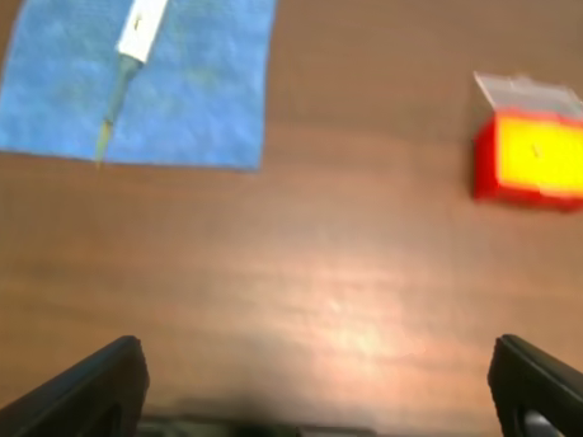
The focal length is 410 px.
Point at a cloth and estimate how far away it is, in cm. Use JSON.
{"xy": [191, 95], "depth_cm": 46.9}
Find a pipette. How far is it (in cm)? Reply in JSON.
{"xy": [145, 19], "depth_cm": 46.3}
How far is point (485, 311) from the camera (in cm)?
43.4
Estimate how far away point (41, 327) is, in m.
0.40
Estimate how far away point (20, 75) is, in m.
0.46
